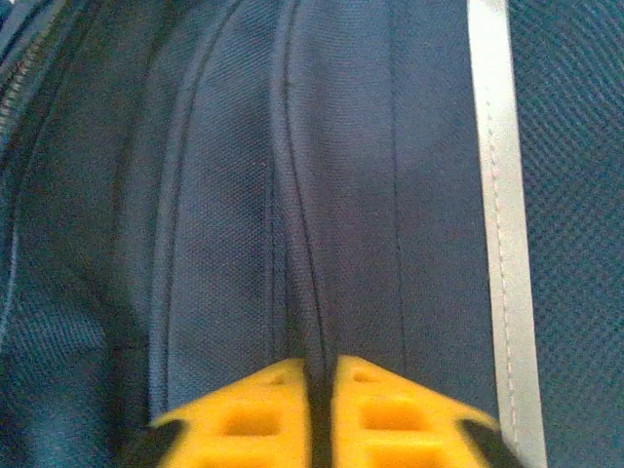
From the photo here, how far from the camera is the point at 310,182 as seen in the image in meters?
0.099

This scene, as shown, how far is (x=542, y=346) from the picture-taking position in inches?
3.60

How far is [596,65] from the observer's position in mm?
90

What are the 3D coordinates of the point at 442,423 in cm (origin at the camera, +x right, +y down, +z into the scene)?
(2.1, 3.0, 6.1)

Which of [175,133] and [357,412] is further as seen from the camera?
[175,133]

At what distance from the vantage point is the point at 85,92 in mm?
104

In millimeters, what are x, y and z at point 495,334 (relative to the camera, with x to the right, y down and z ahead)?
(45, 24, 94)

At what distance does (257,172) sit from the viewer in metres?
0.104

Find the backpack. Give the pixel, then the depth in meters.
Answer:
(390, 195), 0.103 meters

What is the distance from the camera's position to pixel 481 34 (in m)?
0.095

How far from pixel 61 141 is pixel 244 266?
0.199ft

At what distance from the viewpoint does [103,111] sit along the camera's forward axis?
0.106 m

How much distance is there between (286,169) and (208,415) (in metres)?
0.059

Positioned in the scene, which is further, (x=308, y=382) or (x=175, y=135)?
(x=175, y=135)

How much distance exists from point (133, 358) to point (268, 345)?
0.036 metres

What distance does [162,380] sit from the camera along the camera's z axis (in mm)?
99

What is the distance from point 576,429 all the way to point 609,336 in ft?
0.075
